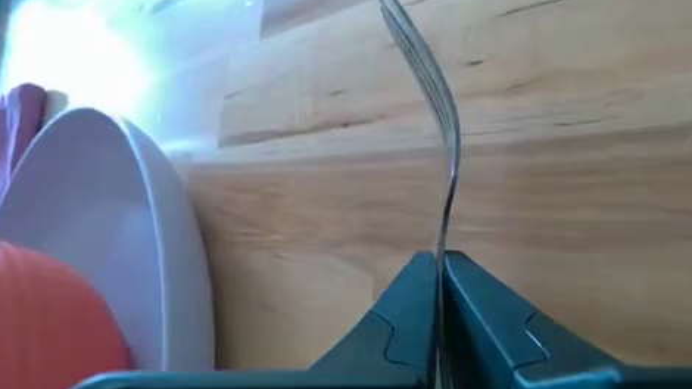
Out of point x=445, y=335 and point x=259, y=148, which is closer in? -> point x=445, y=335
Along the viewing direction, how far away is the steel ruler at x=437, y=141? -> not visible
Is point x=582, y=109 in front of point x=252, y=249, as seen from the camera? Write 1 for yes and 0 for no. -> 1
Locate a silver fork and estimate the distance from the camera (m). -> x=446, y=112, 0.144 m
